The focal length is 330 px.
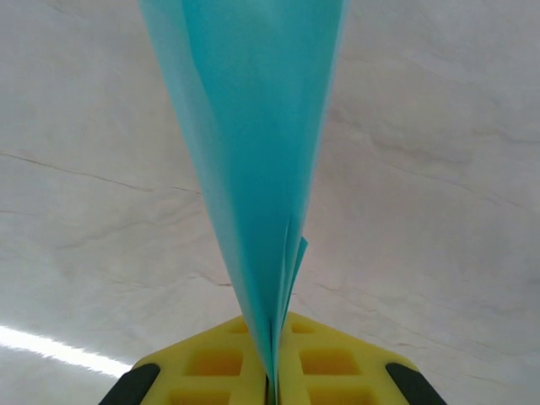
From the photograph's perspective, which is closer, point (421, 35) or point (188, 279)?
point (188, 279)

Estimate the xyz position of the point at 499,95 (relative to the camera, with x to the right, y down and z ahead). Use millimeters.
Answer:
(187, -86, 263)

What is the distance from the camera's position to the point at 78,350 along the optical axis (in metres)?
0.18

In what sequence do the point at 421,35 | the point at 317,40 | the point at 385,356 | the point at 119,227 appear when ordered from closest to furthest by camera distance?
the point at 385,356
the point at 119,227
the point at 317,40
the point at 421,35

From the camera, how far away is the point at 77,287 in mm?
180

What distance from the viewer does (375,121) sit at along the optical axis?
9.08 inches

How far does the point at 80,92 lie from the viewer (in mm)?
178

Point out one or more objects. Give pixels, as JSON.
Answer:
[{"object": "paper plane", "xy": [253, 143]}]

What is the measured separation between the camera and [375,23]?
0.23 meters

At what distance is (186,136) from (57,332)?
12.8 centimetres

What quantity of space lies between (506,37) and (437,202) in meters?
0.15

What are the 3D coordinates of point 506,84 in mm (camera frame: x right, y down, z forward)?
(194, -96, 264)

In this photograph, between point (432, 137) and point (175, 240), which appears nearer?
point (175, 240)

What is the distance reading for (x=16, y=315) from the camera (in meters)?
0.17

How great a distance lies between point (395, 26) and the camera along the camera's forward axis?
23.3cm

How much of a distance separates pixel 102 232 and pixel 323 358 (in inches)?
6.07

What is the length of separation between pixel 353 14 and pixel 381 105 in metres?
0.06

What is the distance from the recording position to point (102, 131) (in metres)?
0.18
